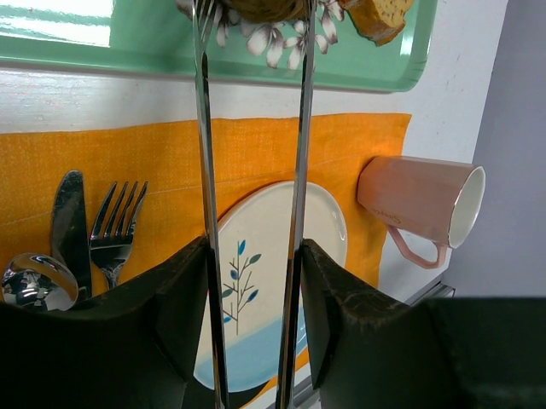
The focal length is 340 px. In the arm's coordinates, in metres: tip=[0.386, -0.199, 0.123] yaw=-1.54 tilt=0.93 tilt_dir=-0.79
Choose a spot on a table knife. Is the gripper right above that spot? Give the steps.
Table knife: at (69, 221)
Spot straight below the gripper: (154, 201)
Error right in the picture ≈ -0.050 m
Error up in the picture ≈ -0.002 m
Picture right, in the arm's axes = (cos(yaw), sin(yaw)) = (cos(-1.54), sin(-1.54)) = (0.031, -1.000)
Picture up, in the arm's axes = (-sin(yaw), cos(yaw)) = (1.000, 0.031)
Move = error right × picture right + error up × picture up = -0.050 × (0.031, -1.000) + (-0.002) × (1.000, 0.031) = (-0.004, 0.050) m
Goal = tip + move = (0.386, -0.199) + (-0.004, 0.050) = (0.382, -0.149) m
Distance to move = √((-0.004)² + 0.050²) = 0.050 m
Lined up (within 0.02 m)? 0.050 ≥ 0.02, so no
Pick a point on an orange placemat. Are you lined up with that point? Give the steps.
Orange placemat: at (254, 149)
Spot straight below the gripper: (154, 201)
Error right in the picture ≈ 0.081 m
Error up in the picture ≈ 0.026 m
Picture right, in the arm's axes = (cos(yaw), sin(yaw)) = (cos(-1.54), sin(-1.54)) = (0.031, -1.000)
Picture up, in the arm's axes = (-sin(yaw), cos(yaw)) = (1.000, 0.031)
Move = error right × picture right + error up × picture up = 0.081 × (0.031, -1.000) + 0.026 × (1.000, 0.031) = (0.029, -0.080) m
Goal = tip + move = (0.386, -0.199) + (0.029, -0.080) = (0.415, -0.279) m
Distance to move = √(0.029² + (-0.080)²) = 0.085 m
Lined up (within 0.02 m)? 0.085 ≥ 0.02, so no
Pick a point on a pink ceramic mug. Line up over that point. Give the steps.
Pink ceramic mug: at (427, 198)
Spot straight below the gripper: (154, 201)
Error right in the picture ≈ 0.230 m
Error up in the picture ≈ -0.027 m
Picture right, in the arm's axes = (cos(yaw), sin(yaw)) = (cos(-1.54), sin(-1.54)) = (0.031, -1.000)
Picture up, in the arm's axes = (-sin(yaw), cos(yaw)) = (1.000, 0.031)
Move = error right × picture right + error up × picture up = 0.230 × (0.031, -1.000) + (-0.027) × (1.000, 0.031) = (-0.020, -0.231) m
Goal = tip + move = (0.386, -0.199) + (-0.020, -0.231) = (0.366, -0.430) m
Distance to move = √((-0.020)² + (-0.231)²) = 0.232 m
Lined up already (within 0.02 m)? 0.232 ≥ 0.02, so no
